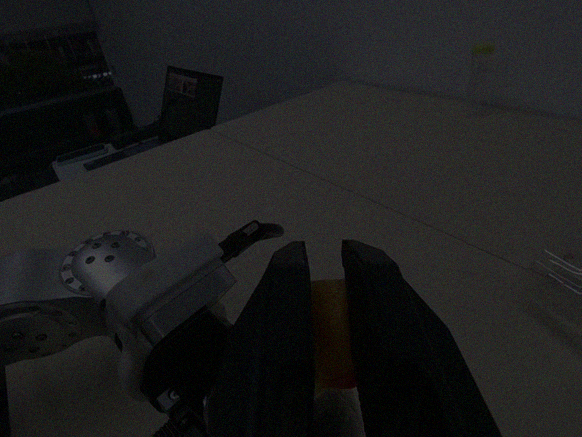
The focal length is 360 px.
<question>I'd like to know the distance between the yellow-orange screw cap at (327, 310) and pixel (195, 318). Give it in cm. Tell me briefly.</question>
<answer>Somewhere around 9.1 cm.</answer>
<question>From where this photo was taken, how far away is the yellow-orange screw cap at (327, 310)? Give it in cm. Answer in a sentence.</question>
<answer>Its depth is about 8.6 cm.</answer>
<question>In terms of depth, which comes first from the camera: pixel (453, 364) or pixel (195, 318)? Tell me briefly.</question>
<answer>Should be pixel (453, 364).</answer>
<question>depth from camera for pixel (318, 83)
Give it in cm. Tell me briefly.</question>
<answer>88.5 cm from the camera.</answer>
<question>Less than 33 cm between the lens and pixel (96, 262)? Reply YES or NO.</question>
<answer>YES</answer>
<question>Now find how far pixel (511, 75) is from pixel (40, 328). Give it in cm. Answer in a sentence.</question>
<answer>That's roughly 68.4 cm.</answer>
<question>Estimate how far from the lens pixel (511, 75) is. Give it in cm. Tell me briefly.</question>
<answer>56.7 cm or so.</answer>
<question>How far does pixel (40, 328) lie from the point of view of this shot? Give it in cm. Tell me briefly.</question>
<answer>19.9 cm or so.</answer>
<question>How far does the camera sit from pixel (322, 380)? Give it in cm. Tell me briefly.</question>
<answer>8.4 cm or so.</answer>
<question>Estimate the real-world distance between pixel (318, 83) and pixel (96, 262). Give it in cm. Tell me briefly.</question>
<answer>79.3 cm or so.</answer>
